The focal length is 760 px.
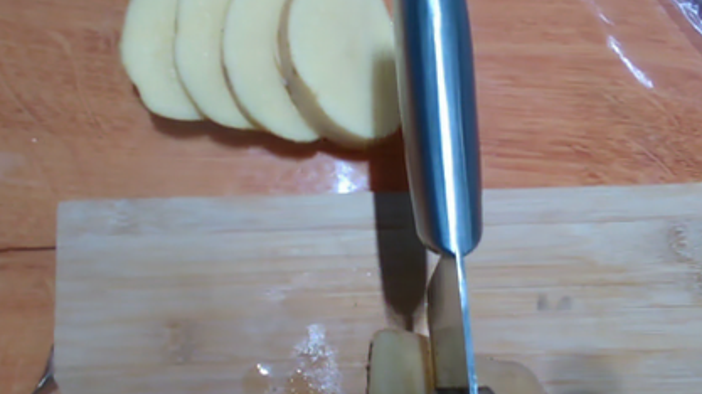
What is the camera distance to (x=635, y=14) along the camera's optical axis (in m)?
0.377

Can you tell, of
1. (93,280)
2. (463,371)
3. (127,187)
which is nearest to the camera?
(463,371)

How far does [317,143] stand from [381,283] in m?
0.075

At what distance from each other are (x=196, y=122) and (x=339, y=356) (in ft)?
0.426

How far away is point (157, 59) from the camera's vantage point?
33.8cm

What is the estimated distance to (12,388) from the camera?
336 millimetres

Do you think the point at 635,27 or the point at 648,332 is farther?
the point at 635,27

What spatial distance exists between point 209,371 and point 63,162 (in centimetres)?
12.2

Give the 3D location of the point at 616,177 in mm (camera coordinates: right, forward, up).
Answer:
(125, 361, 9)

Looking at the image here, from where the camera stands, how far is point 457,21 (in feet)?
0.628

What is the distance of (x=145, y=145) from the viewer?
359 millimetres

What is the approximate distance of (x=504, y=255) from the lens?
336 millimetres

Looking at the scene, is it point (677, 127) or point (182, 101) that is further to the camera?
point (677, 127)

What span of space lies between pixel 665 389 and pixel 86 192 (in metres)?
0.273

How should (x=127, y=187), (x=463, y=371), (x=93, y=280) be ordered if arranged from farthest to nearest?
(x=127, y=187)
(x=93, y=280)
(x=463, y=371)

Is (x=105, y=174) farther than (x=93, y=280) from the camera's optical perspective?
Yes

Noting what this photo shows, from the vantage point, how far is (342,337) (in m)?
0.328

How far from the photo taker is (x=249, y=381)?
32.3 cm

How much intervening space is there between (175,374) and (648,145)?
0.242 meters

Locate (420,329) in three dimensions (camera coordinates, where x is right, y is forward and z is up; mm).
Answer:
(30, 330, -58)

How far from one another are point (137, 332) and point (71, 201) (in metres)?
0.065

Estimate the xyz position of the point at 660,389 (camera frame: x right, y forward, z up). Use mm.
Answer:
(132, 326, -83)

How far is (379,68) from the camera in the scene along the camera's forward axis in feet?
1.131
